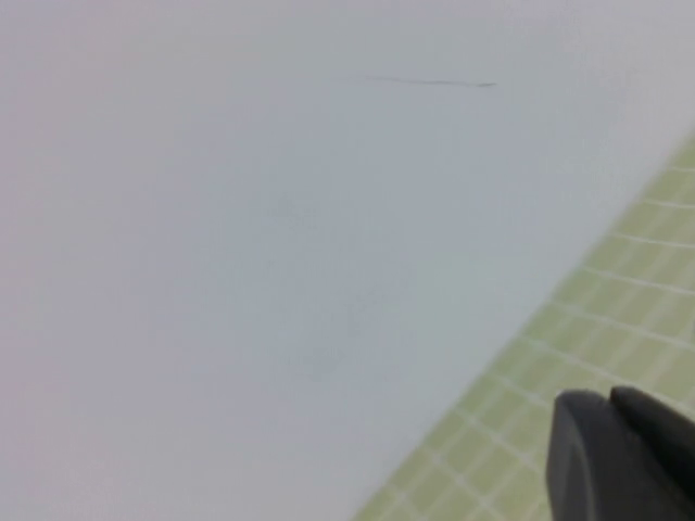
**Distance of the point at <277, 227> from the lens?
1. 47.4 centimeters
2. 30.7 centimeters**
1

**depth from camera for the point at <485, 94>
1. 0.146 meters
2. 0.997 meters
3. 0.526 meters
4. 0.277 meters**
3

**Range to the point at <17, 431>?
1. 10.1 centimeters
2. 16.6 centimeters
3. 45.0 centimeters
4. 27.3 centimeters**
3

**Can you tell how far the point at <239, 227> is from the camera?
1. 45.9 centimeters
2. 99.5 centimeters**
1

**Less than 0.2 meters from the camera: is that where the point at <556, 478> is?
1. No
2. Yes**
2

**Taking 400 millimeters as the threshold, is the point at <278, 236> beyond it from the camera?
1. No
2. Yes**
2

